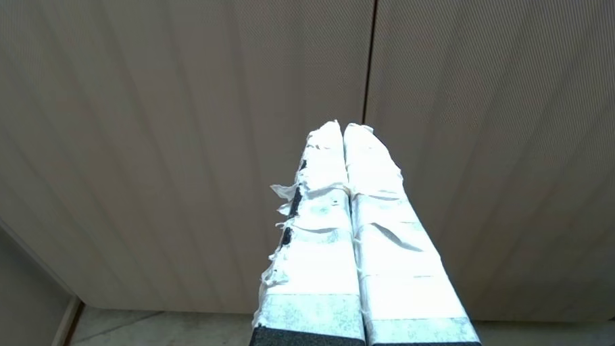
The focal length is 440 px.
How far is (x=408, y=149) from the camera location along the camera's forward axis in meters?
0.40

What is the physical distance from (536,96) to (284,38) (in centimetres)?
20.4

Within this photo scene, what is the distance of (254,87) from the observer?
34.8 centimetres

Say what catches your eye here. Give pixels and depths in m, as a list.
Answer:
- ribbed doors (142,87): 0.353 m

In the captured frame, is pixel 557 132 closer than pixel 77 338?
Yes

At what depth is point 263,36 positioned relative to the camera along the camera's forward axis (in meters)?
0.31

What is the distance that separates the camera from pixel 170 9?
11.74 inches

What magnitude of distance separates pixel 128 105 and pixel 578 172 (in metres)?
0.42

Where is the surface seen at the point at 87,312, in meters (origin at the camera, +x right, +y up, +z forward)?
(-0.391, -0.249, 0.779)

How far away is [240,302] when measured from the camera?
27.35 inches

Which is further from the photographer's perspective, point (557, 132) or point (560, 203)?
point (560, 203)

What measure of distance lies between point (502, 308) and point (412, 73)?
1.630 ft

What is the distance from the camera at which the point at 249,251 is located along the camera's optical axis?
0.56 meters

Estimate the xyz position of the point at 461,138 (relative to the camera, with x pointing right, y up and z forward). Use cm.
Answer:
(13.6, 3.0, 38.6)

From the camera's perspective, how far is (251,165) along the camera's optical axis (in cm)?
42.5

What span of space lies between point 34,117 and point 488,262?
533mm

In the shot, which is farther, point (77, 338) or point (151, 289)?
point (77, 338)

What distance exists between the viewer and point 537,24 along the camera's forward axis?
29.7cm
